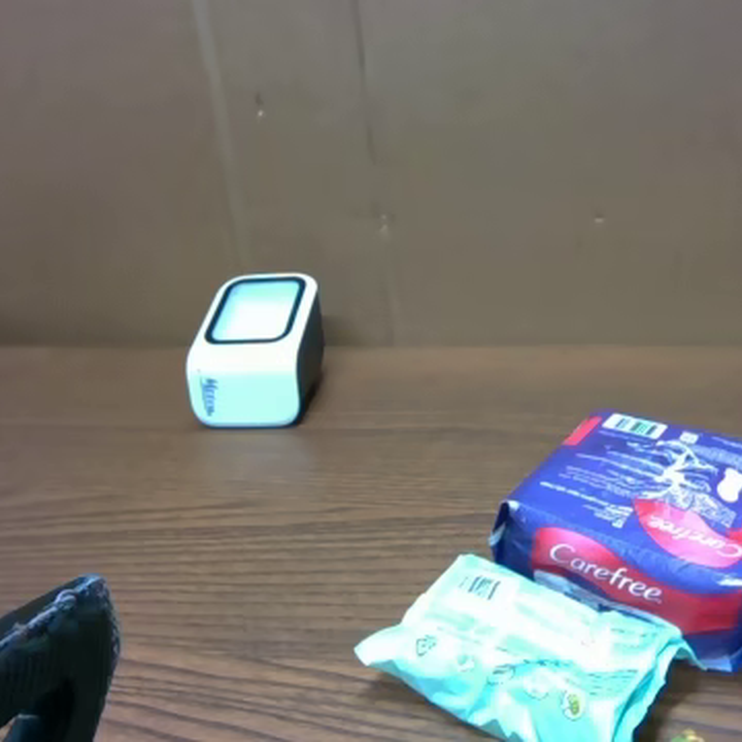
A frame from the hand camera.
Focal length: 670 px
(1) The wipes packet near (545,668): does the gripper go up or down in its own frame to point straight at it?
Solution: Down.
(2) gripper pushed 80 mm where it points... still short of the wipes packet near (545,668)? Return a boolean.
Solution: True
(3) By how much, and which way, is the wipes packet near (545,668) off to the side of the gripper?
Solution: Right: 4.4 cm.
